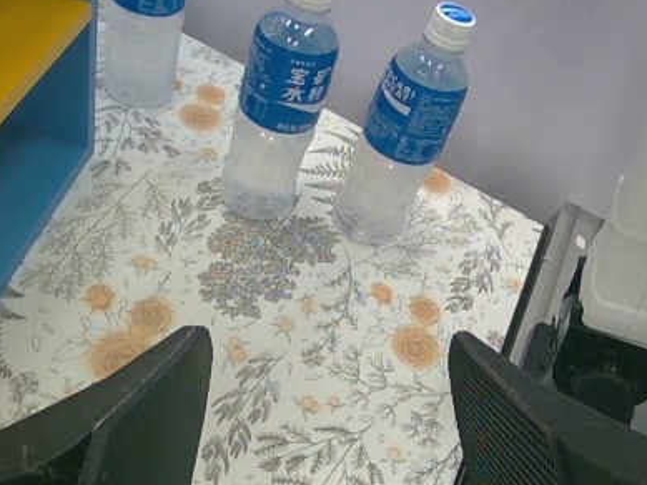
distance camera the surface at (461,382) About 13.2cm.
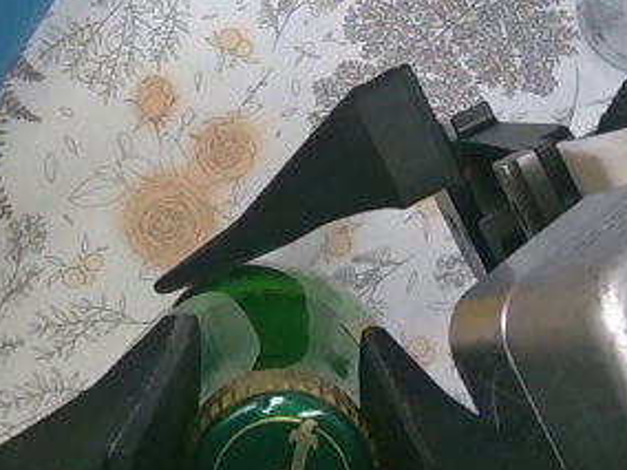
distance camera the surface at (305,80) About 40.4cm.
